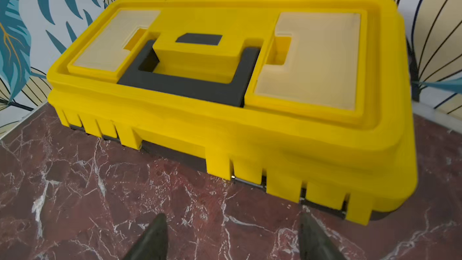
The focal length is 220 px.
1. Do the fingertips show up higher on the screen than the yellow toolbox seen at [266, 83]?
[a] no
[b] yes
a
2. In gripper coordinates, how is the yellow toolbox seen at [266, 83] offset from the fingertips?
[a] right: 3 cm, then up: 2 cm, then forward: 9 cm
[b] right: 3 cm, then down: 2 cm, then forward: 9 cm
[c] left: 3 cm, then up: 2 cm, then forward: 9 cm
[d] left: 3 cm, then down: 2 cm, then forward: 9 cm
a
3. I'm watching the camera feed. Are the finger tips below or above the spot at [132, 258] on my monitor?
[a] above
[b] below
a
